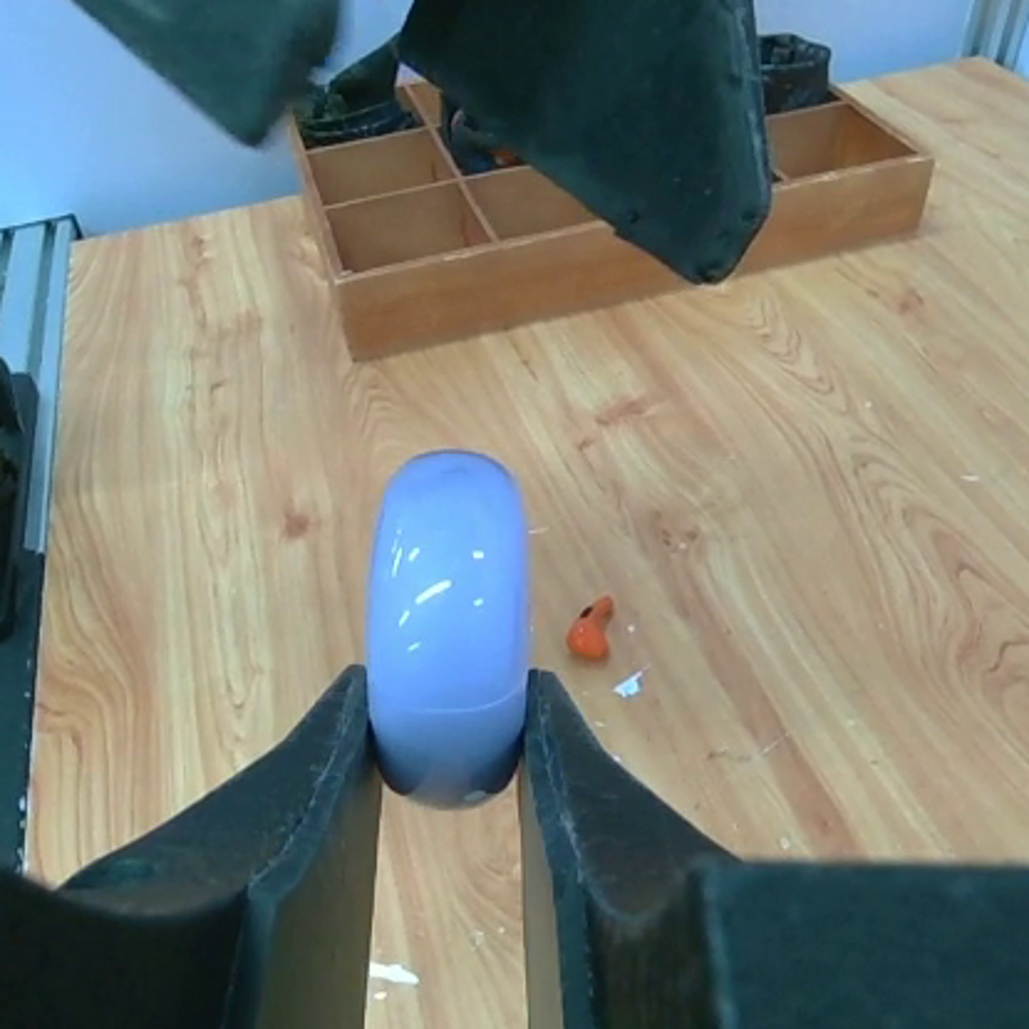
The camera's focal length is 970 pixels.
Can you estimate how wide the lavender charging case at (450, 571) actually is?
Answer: 0.8 in
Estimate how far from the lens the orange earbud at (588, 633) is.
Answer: 14.6 in
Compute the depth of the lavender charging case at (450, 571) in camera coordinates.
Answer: 4.6 in
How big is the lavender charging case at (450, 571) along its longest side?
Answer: 1.8 in
